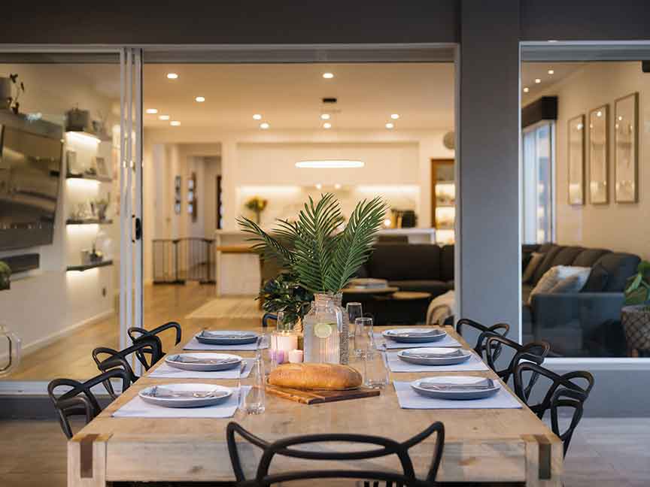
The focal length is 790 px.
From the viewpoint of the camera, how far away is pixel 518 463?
188 cm

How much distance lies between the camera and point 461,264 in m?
4.90

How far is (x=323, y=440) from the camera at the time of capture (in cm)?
174

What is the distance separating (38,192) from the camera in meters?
5.20

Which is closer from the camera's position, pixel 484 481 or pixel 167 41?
pixel 484 481

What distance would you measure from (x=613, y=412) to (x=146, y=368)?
122 inches

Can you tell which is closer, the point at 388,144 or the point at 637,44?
the point at 637,44

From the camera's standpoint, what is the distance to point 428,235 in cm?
1158

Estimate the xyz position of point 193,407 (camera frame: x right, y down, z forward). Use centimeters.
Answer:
(-36, 45, 215)

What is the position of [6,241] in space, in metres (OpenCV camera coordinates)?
(-2.06, -0.01, 5.09)

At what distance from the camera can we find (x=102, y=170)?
5.24 m

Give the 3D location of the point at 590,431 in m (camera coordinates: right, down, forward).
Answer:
(1.53, 1.08, 4.55)

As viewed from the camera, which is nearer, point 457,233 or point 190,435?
point 190,435

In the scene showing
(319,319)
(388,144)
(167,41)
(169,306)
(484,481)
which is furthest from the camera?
(388,144)

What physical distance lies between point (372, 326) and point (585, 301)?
9.36 ft

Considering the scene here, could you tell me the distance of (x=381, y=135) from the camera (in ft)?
42.7

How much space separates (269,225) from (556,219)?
8365 millimetres

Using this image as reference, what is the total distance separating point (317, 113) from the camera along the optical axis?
35.9 feet

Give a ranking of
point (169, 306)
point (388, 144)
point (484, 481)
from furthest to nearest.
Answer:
1. point (388, 144)
2. point (169, 306)
3. point (484, 481)

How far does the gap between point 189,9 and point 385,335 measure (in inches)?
102

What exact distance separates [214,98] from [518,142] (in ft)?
17.1

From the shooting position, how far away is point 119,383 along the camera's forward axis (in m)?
4.94

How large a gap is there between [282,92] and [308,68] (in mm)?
2425
